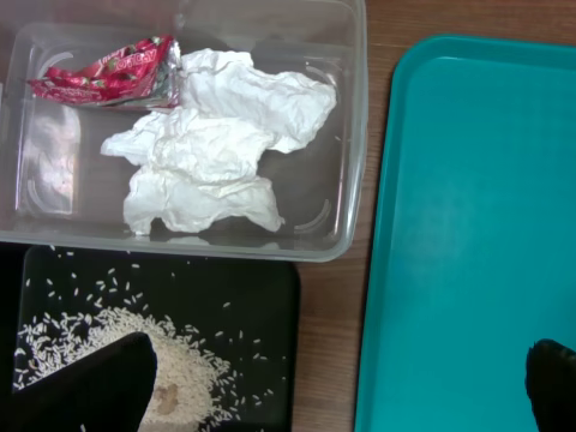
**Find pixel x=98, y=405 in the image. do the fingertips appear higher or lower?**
Higher

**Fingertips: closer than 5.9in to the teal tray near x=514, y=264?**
No

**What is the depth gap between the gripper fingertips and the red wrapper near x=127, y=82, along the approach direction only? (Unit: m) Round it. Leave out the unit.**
0.26

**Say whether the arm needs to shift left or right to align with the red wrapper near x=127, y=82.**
left

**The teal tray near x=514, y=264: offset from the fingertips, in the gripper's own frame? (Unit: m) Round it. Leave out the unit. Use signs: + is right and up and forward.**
[0.15, -0.12, 0.22]

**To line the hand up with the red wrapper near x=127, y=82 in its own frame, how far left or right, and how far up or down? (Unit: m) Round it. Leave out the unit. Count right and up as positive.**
[-0.18, 0.03]

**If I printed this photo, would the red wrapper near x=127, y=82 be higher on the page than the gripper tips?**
Yes

